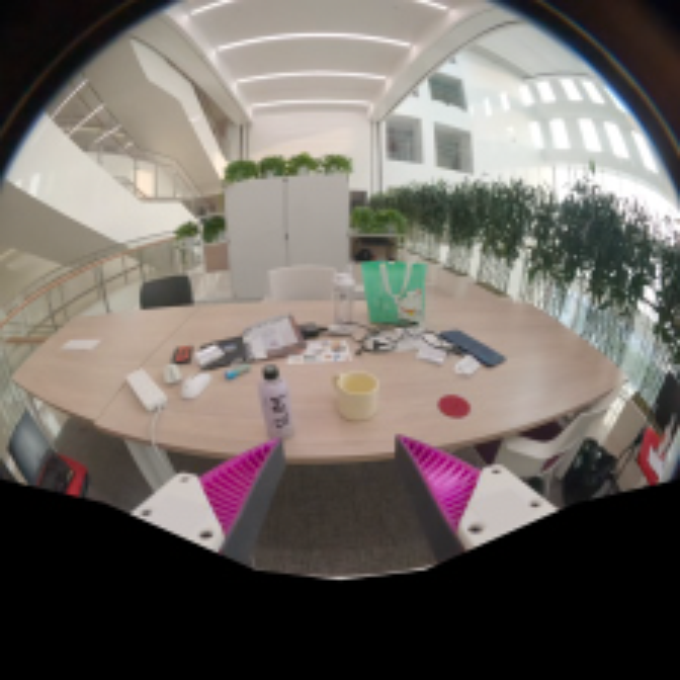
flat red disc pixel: (453, 402)
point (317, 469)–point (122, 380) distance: 126.9 cm
